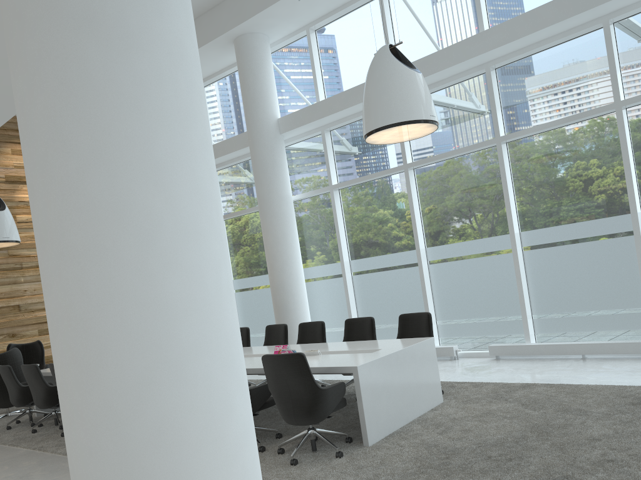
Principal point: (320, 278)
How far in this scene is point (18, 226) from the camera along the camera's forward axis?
13679 mm

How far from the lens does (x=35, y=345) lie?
12.1 metres

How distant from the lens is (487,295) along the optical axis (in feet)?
27.9

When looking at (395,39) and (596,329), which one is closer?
(596,329)

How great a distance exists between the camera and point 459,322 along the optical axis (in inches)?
349

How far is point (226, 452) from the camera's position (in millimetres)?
1849

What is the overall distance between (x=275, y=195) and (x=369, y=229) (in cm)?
182

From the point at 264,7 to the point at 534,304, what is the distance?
648 centimetres

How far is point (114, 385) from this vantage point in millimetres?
1725

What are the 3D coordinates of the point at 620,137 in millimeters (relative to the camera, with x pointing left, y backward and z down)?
(-3743, -6937, -1767)

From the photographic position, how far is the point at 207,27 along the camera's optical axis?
33.4 feet

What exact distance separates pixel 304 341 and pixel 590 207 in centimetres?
428

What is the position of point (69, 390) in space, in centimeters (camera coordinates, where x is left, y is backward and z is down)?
(81, -179, 36)

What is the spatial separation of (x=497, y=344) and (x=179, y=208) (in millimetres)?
7227

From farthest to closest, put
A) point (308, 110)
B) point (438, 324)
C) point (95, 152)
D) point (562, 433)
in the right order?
point (308, 110) > point (438, 324) > point (562, 433) > point (95, 152)

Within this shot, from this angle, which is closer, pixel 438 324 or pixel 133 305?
pixel 133 305

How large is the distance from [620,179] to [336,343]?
4217 millimetres

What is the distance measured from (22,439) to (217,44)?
7423mm

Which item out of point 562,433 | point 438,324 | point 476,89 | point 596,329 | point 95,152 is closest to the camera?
point 95,152

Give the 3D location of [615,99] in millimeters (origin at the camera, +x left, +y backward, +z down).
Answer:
(-3683, -6926, -2233)

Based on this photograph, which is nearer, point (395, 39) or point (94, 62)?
point (94, 62)

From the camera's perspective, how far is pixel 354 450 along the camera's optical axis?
490cm

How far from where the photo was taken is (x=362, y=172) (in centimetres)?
981
